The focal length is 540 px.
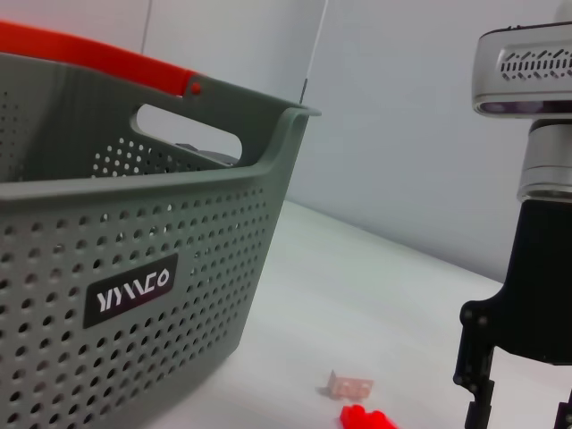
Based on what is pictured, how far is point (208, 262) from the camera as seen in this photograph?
0.31m

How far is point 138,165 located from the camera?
47.4cm

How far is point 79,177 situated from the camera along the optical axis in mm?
489

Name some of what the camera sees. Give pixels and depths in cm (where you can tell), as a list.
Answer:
- storage bin (135,269): 24.9 cm
- red block (366,416)

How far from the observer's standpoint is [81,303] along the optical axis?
0.744 ft

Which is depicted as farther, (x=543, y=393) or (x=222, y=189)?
(x=543, y=393)

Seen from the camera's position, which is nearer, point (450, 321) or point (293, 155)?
point (293, 155)

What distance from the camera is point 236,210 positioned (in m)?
0.32

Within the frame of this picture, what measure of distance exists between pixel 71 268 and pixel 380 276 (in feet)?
1.69

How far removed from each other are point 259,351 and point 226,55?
0.39 m

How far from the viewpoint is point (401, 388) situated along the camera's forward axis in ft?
1.44

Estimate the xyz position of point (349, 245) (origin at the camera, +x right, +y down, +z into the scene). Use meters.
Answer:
(0.100, 0.039, 0.778)

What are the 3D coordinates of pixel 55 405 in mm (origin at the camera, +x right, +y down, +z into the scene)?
(-96, 81, 236)

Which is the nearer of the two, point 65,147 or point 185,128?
point 65,147

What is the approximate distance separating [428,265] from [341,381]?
0.42 m

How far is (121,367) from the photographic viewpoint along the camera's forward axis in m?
0.27

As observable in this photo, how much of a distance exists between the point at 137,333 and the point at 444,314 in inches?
17.18

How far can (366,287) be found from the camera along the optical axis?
63.4 cm
